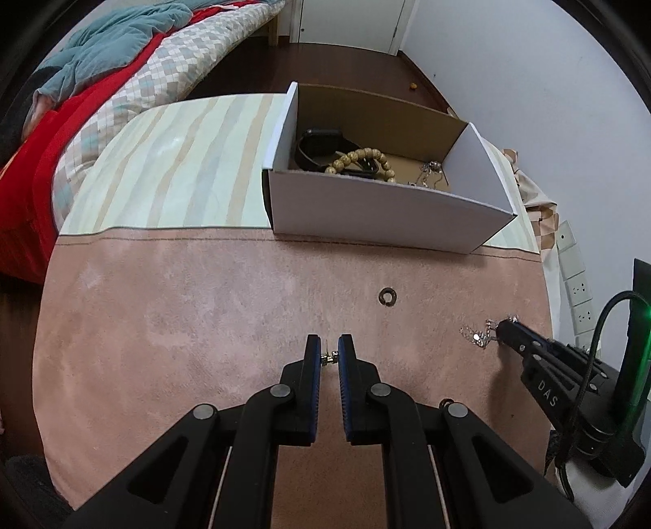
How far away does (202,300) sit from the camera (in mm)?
163

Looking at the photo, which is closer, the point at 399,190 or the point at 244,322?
the point at 399,190

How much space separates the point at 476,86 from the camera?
794mm

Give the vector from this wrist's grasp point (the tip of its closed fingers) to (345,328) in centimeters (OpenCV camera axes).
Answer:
(1.3, 0.1, 3.9)

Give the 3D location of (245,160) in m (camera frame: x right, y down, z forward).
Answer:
(-0.080, -0.113, 0.214)

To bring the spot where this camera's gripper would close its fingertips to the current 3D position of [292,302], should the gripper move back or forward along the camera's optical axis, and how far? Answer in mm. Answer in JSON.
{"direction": "forward", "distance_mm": 41}

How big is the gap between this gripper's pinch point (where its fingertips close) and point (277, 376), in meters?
0.049

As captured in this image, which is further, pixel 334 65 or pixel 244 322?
pixel 334 65

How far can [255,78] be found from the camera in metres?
1.035

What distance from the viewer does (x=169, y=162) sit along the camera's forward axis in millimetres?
204

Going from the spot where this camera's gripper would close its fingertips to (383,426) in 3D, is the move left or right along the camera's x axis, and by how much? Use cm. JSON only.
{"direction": "right", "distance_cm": 1.8}

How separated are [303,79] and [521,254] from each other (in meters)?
1.411

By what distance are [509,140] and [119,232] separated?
3.906 feet

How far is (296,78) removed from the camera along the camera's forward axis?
1.067 meters

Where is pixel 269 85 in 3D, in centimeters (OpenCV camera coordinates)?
(-30.8, -101.2, 101.1)

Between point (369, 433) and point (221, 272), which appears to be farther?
point (221, 272)

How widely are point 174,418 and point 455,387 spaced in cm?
21.0

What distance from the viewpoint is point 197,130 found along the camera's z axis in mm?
226

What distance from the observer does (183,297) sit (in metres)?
0.161

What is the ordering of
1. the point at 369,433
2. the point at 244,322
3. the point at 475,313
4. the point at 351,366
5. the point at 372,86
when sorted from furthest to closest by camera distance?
the point at 372,86
the point at 475,313
the point at 244,322
the point at 351,366
the point at 369,433

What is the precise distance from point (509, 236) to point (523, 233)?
35 millimetres

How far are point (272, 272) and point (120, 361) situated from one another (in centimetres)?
14.4

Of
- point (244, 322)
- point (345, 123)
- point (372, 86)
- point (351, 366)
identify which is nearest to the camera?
point (351, 366)

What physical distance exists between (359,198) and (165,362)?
17.2 cm

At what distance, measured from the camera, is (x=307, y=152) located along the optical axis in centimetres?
21.0

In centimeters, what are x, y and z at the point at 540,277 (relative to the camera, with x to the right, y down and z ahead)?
(25.3, 0.1, 21.6)

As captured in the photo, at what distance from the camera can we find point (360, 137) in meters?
0.223
